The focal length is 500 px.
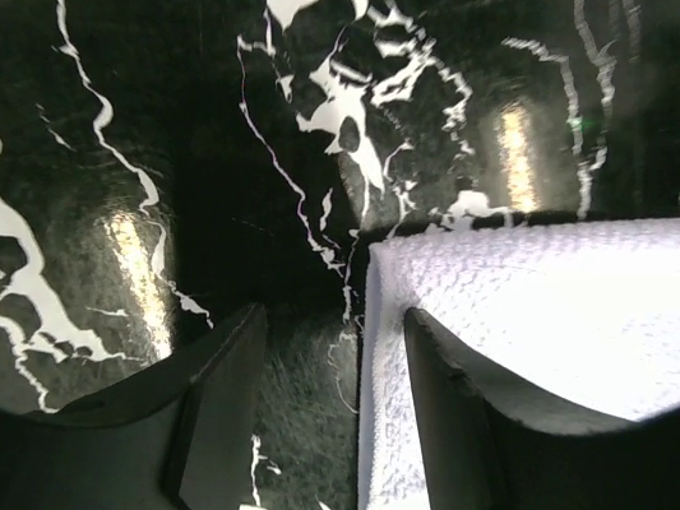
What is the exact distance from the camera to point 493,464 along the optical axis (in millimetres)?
67

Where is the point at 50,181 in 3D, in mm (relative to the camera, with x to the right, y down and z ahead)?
(-77, -20, 132)

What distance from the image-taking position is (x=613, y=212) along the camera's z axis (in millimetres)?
169

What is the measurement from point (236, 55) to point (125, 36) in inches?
1.10

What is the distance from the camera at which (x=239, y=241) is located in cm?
14.7

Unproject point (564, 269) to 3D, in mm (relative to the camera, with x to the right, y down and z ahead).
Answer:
(74, 5, 164)

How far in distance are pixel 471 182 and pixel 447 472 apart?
90mm

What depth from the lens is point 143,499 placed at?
62 millimetres

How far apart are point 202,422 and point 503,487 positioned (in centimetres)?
4.9

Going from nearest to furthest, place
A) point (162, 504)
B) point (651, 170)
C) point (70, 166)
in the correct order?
point (162, 504) → point (70, 166) → point (651, 170)

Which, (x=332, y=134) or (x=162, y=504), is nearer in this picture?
(x=162, y=504)

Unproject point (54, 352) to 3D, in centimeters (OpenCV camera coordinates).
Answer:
(-8.4, 2.9, 14.5)

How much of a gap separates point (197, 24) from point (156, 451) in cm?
10.8

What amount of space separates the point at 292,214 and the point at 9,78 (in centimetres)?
8.0

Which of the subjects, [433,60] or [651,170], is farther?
[651,170]

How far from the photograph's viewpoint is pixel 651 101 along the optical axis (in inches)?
6.31

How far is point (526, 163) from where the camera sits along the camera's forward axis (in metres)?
0.158

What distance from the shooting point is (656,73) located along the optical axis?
0.517 feet

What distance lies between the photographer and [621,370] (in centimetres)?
18.1

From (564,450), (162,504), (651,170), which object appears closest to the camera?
(564,450)

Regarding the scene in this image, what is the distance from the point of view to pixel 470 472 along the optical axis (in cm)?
7.9

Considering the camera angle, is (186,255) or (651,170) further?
(651,170)

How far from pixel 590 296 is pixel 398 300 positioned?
0.221ft
